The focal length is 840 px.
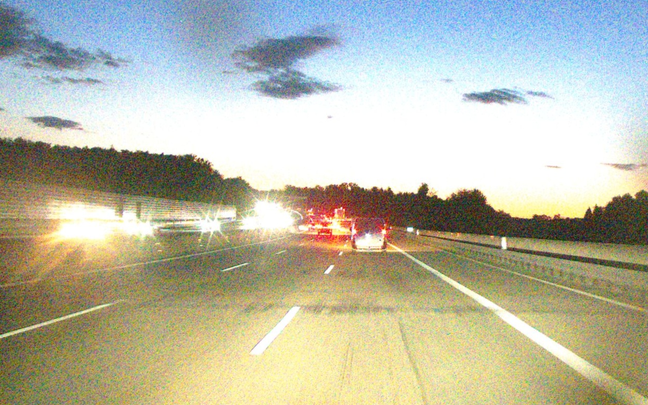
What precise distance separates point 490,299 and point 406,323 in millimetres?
5572

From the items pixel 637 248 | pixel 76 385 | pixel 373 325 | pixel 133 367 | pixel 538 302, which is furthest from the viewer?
pixel 637 248

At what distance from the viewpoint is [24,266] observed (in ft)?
80.4

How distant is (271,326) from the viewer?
13.2 m

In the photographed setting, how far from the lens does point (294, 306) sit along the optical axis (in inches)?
644

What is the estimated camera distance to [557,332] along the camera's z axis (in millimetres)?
12692

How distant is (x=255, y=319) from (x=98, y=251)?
18.7 m

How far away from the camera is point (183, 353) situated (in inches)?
412

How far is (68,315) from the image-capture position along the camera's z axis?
14.4 m

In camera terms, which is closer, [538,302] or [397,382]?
[397,382]

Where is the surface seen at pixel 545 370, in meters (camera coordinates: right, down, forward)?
(2.49, 1.80, 9.25)

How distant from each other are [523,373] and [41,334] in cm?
668

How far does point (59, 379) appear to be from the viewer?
27.9ft

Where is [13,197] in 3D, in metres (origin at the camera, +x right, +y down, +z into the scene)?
(-25.72, -0.37, 72.25)

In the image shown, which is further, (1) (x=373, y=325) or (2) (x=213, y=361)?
(1) (x=373, y=325)

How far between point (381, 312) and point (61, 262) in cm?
1508

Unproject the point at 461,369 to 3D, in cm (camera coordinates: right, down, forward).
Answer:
(153, 178, 929)

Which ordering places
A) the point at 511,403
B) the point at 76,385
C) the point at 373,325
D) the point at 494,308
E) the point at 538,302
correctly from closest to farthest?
the point at 511,403 → the point at 76,385 → the point at 373,325 → the point at 494,308 → the point at 538,302

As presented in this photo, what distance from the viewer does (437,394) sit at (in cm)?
785

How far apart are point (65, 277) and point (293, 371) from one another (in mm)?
16152

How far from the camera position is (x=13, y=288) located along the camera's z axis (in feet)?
66.0

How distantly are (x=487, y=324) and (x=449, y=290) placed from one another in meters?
7.90

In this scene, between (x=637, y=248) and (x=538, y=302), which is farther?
(x=637, y=248)
